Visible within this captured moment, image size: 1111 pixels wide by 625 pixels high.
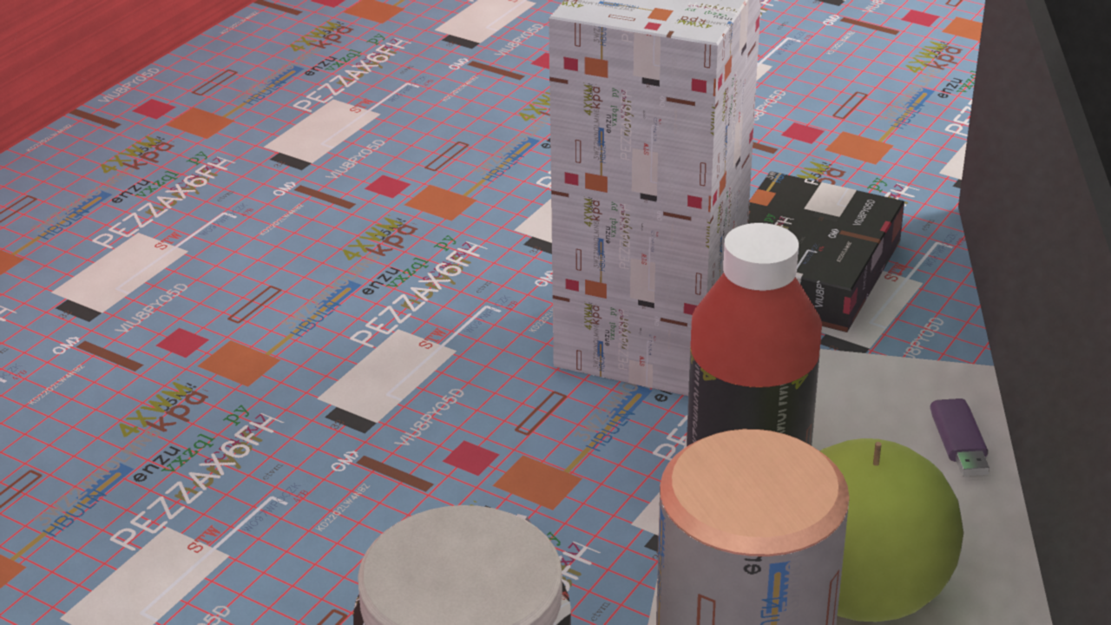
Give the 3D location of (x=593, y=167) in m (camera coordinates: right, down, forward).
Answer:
(0.017, -0.065, 0.847)

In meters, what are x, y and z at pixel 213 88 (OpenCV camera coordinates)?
(-0.209, -0.136, 1.157)

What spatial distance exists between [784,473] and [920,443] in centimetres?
22.3

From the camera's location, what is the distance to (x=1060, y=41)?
967 millimetres

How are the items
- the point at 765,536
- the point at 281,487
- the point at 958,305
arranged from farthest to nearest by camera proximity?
the point at 958,305
the point at 281,487
the point at 765,536

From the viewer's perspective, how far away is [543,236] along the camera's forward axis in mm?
1018

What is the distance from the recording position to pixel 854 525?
2.416ft

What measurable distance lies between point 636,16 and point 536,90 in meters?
0.344

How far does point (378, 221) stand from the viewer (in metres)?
1.032

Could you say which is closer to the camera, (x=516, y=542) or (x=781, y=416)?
(x=516, y=542)

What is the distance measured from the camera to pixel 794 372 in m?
0.780

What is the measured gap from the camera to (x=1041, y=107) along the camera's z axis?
0.820 m

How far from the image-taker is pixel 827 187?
3.300ft

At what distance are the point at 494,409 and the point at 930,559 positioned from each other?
24.0 cm

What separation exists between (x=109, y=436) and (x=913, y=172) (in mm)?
470

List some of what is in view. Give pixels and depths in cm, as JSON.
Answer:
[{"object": "bottle", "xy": [754, 342], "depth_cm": 77.1}]

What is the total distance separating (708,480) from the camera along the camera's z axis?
2.175 feet

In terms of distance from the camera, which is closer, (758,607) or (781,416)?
(758,607)
